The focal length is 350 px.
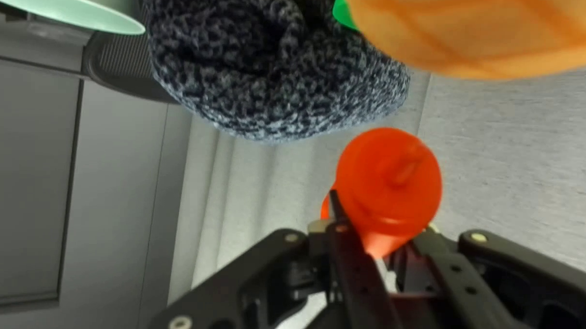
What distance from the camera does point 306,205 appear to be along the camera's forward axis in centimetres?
117.9

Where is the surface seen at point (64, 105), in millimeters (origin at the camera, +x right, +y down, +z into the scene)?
(-1095, -285, 1699)

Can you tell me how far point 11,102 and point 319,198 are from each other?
146.0 cm

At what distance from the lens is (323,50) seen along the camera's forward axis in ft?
1.012

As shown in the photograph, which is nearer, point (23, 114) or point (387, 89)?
point (387, 89)

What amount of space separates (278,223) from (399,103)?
0.856 meters

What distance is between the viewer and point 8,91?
156.4 cm

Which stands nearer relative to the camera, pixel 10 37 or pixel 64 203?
pixel 10 37

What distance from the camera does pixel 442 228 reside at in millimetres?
798

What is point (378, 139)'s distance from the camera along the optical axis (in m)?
0.123

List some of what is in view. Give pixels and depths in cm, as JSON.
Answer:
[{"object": "red bottle", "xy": [386, 178], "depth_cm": 11.8}, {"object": "thin-rimmed mint bowl", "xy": [77, 12], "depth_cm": 44.1}]

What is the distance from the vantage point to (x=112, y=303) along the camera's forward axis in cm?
205.0

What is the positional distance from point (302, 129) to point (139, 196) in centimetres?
185.7

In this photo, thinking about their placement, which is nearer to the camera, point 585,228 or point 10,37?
point 585,228

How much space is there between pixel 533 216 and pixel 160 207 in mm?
1829

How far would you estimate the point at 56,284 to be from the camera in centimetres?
188.4

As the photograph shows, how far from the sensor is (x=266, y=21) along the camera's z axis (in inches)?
13.11

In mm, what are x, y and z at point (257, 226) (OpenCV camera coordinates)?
(-140, 244, 1384)
